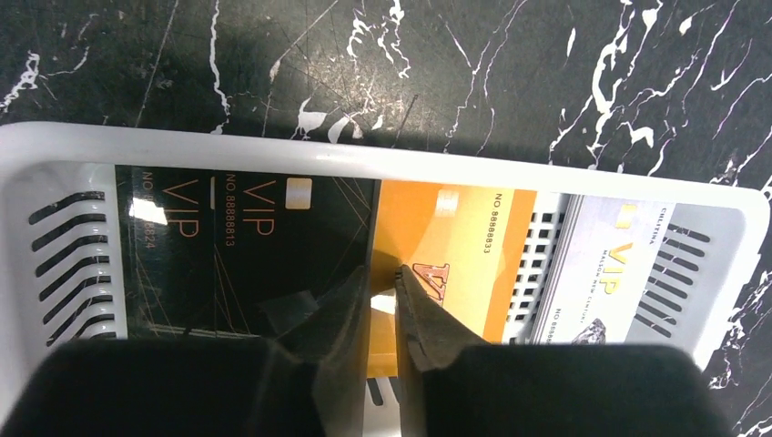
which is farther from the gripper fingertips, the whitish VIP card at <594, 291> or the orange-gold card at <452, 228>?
The whitish VIP card
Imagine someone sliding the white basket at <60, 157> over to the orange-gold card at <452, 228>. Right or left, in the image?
Right
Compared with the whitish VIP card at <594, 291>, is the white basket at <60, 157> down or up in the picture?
Up
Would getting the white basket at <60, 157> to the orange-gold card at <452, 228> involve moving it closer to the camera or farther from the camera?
Farther
